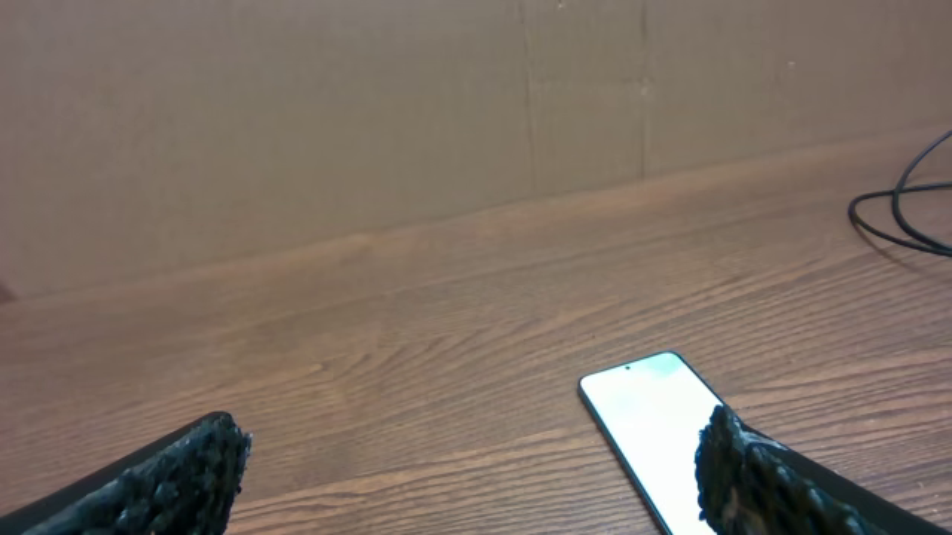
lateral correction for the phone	Right: 11.0 cm.
